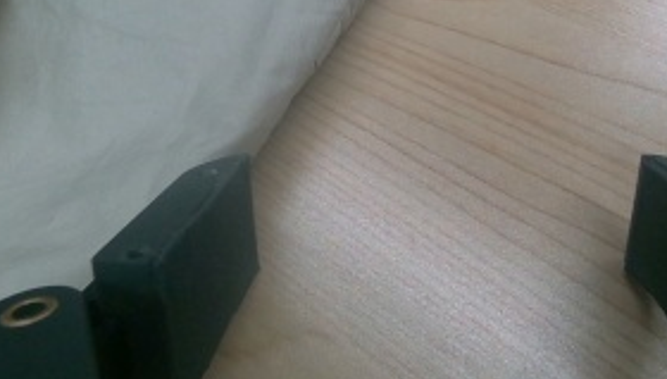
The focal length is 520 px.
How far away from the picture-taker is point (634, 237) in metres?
0.088

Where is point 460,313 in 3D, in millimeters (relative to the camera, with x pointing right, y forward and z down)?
(24, 97, 23)

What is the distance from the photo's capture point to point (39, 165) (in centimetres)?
11.7

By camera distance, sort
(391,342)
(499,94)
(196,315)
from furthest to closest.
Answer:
(499,94) → (391,342) → (196,315)

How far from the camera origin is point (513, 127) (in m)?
0.113

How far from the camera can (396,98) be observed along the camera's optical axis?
120 millimetres

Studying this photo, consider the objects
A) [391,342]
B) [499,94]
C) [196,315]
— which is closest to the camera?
[196,315]

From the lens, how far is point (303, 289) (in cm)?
10.3

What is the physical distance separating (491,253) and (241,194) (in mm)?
51

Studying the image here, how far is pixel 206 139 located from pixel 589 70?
9.0 cm

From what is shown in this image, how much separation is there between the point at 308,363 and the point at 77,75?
0.261ft

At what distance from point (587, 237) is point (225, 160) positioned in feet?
0.234

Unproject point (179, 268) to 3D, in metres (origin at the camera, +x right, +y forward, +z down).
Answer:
(-0.018, 0.064, 0.009)

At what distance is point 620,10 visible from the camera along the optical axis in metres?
0.125

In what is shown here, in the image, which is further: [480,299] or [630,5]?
[630,5]

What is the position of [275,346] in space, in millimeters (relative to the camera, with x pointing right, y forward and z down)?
(-10, 99, 29)

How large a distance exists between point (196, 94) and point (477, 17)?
7.2cm

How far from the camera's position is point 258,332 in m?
0.100

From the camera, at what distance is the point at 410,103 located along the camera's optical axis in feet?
0.390

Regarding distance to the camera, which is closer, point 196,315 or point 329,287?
point 196,315

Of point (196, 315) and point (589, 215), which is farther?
point (589, 215)

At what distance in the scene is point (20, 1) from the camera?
131 millimetres
